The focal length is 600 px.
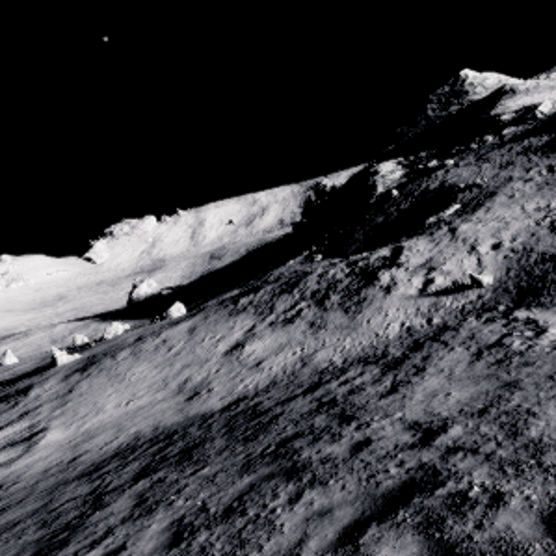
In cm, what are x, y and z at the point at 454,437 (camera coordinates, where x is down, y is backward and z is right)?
(217, -949, 243)

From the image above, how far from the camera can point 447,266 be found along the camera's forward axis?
24886 millimetres

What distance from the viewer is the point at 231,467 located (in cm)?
1123

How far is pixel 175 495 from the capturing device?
10.7 m

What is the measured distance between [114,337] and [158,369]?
18855 mm

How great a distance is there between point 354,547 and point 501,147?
47.5 metres

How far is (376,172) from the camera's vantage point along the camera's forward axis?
5885cm

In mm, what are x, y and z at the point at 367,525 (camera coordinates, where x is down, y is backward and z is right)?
(2674, -7442, 914)

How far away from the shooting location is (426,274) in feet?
81.7

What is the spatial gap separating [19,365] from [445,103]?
55446 millimetres

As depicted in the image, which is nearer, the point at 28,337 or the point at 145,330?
the point at 145,330

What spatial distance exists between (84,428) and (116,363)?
25.7ft

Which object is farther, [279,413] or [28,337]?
[28,337]

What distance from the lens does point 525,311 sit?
1829cm

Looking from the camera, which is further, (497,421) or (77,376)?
(77,376)

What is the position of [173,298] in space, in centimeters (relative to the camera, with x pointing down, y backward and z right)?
(223, -7619, -1365)

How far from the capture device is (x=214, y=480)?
10.8 metres

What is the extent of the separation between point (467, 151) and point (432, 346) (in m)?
40.7

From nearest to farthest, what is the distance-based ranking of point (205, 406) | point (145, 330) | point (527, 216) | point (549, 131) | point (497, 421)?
point (497, 421) < point (205, 406) < point (527, 216) < point (145, 330) < point (549, 131)

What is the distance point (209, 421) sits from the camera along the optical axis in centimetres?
1628

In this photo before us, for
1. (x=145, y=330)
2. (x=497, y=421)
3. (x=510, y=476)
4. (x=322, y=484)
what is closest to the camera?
(x=510, y=476)

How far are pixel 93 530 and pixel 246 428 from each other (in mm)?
4442

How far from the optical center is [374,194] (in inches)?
2202
